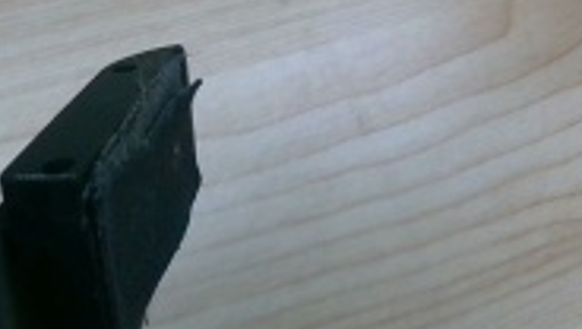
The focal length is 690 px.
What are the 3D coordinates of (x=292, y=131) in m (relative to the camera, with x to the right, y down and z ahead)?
(0.001, -0.009, 0.186)

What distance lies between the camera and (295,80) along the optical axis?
19.2 centimetres

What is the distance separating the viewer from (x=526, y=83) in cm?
19.8

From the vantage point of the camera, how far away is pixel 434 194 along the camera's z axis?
0.18 m

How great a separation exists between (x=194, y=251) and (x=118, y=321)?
90 millimetres

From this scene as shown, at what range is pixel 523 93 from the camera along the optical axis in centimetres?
19.7

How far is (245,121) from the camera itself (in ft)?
0.61

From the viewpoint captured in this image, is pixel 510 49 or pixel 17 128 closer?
pixel 17 128

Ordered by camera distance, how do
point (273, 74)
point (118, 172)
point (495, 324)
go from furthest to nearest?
point (273, 74)
point (495, 324)
point (118, 172)

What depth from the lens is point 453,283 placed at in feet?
0.56

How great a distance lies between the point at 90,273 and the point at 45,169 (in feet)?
0.04

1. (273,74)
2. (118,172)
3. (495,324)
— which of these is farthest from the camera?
(273,74)

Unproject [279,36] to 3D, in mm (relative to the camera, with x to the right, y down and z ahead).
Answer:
(-3, -37, 198)

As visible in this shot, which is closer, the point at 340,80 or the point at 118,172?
the point at 118,172

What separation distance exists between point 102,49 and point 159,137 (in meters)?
0.11

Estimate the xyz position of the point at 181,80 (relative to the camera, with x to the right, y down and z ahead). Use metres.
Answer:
(-0.016, -0.013, 0.104)

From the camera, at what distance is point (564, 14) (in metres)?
0.21

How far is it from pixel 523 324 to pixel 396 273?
3.4 centimetres

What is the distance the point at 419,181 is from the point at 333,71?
0.132ft

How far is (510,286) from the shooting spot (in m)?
0.17

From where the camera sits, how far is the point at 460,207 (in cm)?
18.1
